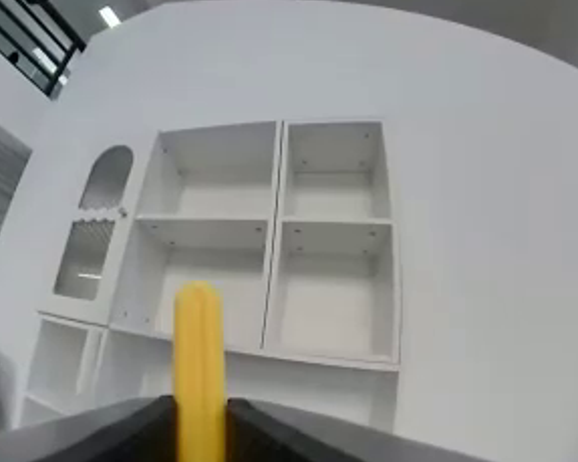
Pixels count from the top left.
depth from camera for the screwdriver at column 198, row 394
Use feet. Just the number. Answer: 0.3
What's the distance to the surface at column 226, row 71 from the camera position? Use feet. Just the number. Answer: 4.6
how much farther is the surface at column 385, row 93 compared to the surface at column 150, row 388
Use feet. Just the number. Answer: 1.1
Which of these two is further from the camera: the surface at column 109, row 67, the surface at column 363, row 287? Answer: surface at column 109, row 67
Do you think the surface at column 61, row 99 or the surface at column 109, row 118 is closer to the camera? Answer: surface at column 109, row 118
